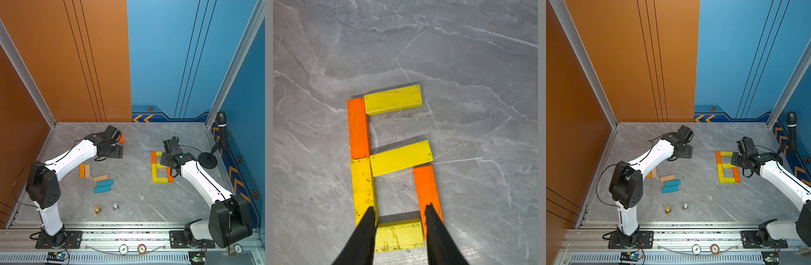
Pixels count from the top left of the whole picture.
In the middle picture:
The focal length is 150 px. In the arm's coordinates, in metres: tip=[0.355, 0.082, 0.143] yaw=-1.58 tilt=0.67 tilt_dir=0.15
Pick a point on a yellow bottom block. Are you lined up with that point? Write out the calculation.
Yellow bottom block: at (399, 236)
Where the gripper would land if lowered straight down: (412, 184)
Error right in the picture ~ -0.016 m
Error up in the picture ~ -0.060 m
Picture right, in the arm's axes = (cos(yaw), sin(yaw)) = (cos(-1.58), sin(-1.58)) = (-0.009, -1.000)
Picture up, in the arm's axes = (-sin(yaw), cos(yaw)) = (1.000, -0.009)
Move = error right * picture right + error up * picture up = -0.016 * (-0.009, -1.000) + (-0.060) * (1.000, -0.009) = (-0.060, 0.017) m
Target = tip + move = (0.355, 0.082) + (-0.060, 0.017) = (0.295, 0.099) m
Distance to move = sqrt((-0.060)**2 + 0.017**2) = 0.062 m
Lined up (within 0.02 m)? 0.062 >= 0.02, so no
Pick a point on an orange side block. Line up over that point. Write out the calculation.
Orange side block: at (426, 187)
Where the gripper would land if lowered straight down: (412, 184)
Error right in the picture ~ 0.020 m
Error up in the picture ~ -0.002 m
Picture right, in the arm's axes = (cos(yaw), sin(yaw)) = (cos(-1.58), sin(-1.58)) = (-0.009, -1.000)
Picture up, in the arm's axes = (-sin(yaw), cos(yaw)) = (1.000, -0.009)
Move = error right * picture right + error up * picture up = 0.020 * (-0.009, -1.000) + (-0.002) * (1.000, -0.009) = (-0.002, -0.020) m
Target = tip + move = (0.355, 0.082) + (-0.002, -0.020) = (0.353, 0.062) m
Distance to move = sqrt((-0.002)**2 + (-0.020)**2) = 0.02010 m
Already lined up (within 0.02 m)? 0.02010 >= 0.02, so no
